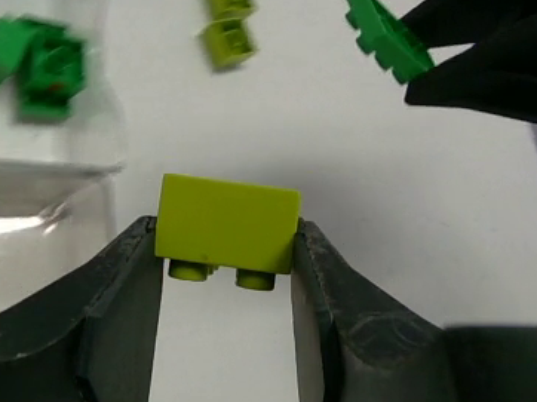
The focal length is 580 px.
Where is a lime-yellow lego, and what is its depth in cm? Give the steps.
Location: (215, 221)
Edge pixels: (221, 265), (232, 182)
Size in the image = sqrt((232 - 221)^2 + (265 - 182)^2) = 84 px
Actual size ≈ 1.9 cm
Depth = focal length * actual size / size in the image = 580 * 1.9 / 84 = 13.1 cm
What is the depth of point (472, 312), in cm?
57.6
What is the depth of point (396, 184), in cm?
55.8
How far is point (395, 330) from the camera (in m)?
0.078
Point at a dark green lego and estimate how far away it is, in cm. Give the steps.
Location: (399, 51)
Edge pixels: (348, 2), (419, 73)
Size in the image = sqrt((419 - 348)^2 + (73 - 2)^2) = 100 px
Actual size ≈ 4.5 cm
Depth = focal length * actual size / size in the image = 580 * 4.5 / 100 = 26.1 cm
